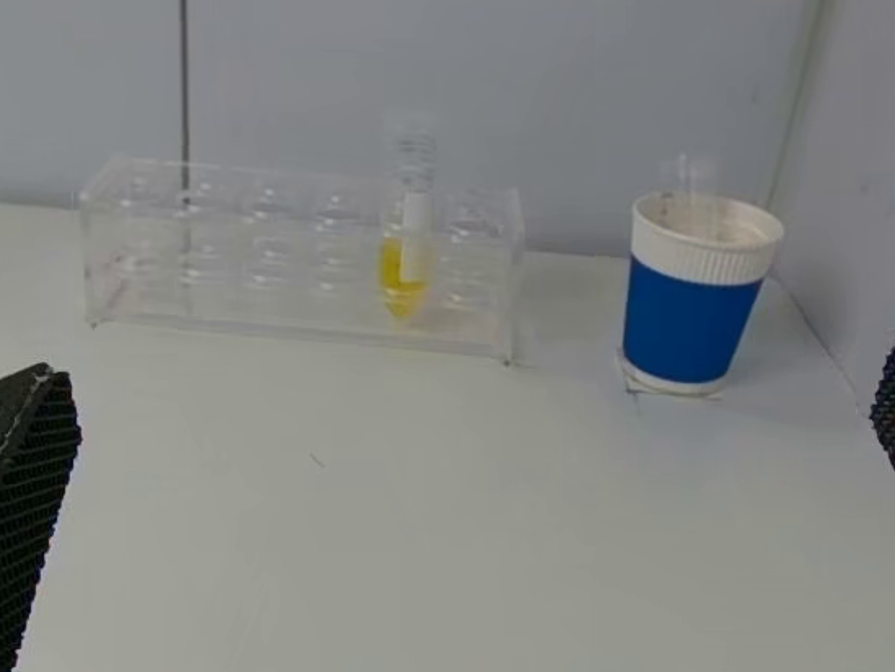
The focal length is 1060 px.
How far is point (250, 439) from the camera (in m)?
0.499
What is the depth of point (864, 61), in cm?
60.9
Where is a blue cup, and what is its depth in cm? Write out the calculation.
Pixel: (708, 237)
Endpoints: (692, 393), (710, 198)
Apparent size = √((710 - 692)² + (393 - 198)²) = 196 px
Real size ≈ 10.4 cm
Distance from the camera = focal length × real size / apparent size = 1060 × 10.4 / 196 = 56.2 cm
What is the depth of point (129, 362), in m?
0.551
